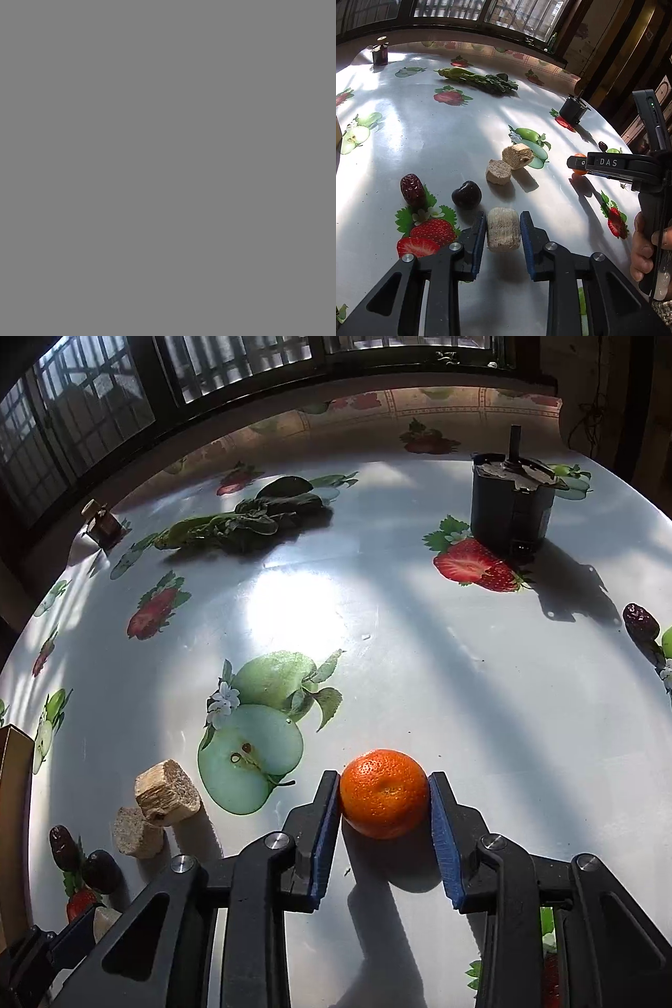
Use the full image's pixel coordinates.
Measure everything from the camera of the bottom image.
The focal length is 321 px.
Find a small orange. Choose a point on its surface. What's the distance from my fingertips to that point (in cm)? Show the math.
Where the fingertips would meet: at (383, 784), depth ≈ 12.9 cm
Small orange: at (385, 793), depth ≈ 10.4 cm
Ahead = object depth - fingertip depth = 10.4 - 12.9 = -2.5 cm
Right of the fingertips ≈ 0.0 cm
Down from the fingertips ≈ -0.4 cm
Total distance = sqrt(ahead^2 + right^2 + down^2) = sqrt((-2.5)^2 + 0.0^2 + (-0.4)^2) = 2.5 cm
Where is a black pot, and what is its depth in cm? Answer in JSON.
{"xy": [514, 504], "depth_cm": 16.1}
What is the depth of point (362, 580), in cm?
19.6
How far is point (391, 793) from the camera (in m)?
0.104
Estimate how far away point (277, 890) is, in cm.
6.2
